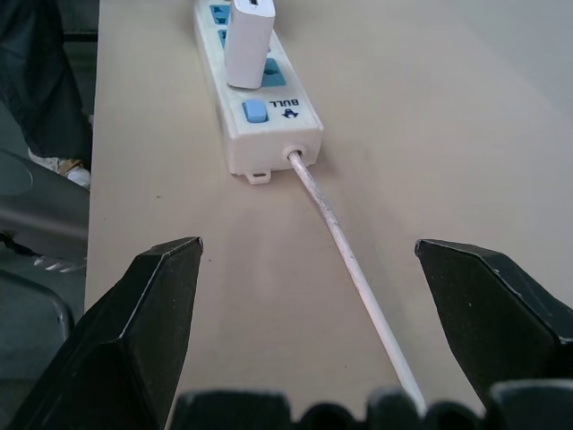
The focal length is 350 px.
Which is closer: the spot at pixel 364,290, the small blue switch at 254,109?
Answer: The spot at pixel 364,290 is the nearer one.
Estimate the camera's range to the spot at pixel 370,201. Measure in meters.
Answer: It's about 0.242 m away.
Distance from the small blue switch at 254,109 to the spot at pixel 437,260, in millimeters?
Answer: Estimated: 151 mm.
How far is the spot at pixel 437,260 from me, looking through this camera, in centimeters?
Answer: That's 9.0 cm.
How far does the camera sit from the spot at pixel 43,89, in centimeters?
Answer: 89.7 cm, roughly.
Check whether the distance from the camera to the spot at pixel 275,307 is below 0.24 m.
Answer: yes
